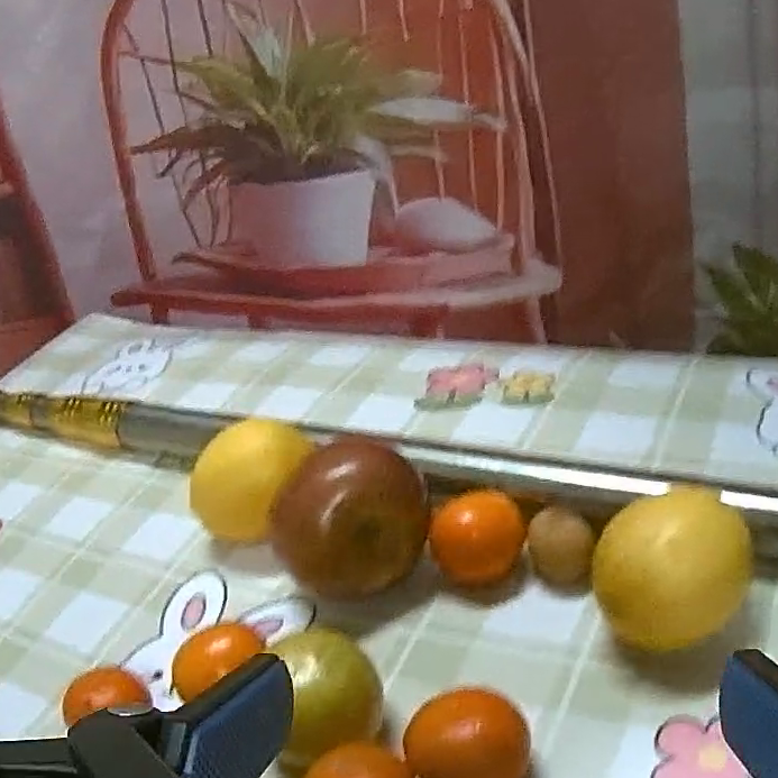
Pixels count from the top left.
Which is wider when you consider the real objects, the apple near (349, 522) or the tangerine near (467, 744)?
Answer: apple
In comparison with the tangerine, is the apple positioned left or right in the photo?
Answer: left
Is the tangerine down or up from the apple, going by the image?
Answer: down
